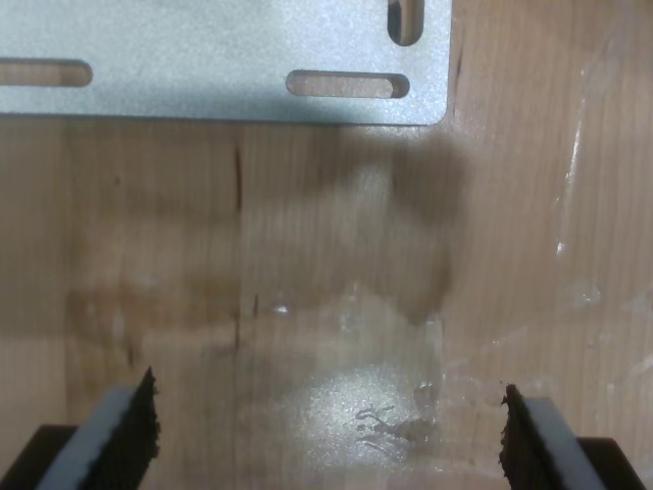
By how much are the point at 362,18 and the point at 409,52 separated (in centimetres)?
1.4

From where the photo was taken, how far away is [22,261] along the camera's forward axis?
0.504ft

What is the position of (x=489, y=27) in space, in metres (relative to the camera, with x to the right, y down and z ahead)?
(0.040, -0.056, 0.162)

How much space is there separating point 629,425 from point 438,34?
131 mm

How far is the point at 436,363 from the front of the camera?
0.18 metres

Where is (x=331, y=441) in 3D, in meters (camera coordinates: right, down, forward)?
(-0.001, 0.056, 0.175)

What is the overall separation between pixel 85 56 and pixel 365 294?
91 millimetres

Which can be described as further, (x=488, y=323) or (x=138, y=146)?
(x=488, y=323)

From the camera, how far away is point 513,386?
0.598ft

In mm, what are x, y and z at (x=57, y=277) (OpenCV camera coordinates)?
(-69, 9, 155)

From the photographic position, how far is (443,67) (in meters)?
0.16

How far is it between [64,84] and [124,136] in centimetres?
1.7

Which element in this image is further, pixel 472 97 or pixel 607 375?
pixel 607 375

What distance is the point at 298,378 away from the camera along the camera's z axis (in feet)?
0.56

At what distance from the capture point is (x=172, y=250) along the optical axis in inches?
6.26

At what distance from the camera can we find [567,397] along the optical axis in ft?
0.61

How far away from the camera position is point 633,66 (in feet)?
0.56

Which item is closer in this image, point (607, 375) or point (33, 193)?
point (33, 193)

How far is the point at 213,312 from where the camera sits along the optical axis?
163 millimetres

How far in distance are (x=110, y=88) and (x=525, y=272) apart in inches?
4.70

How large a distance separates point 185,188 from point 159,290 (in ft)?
0.09
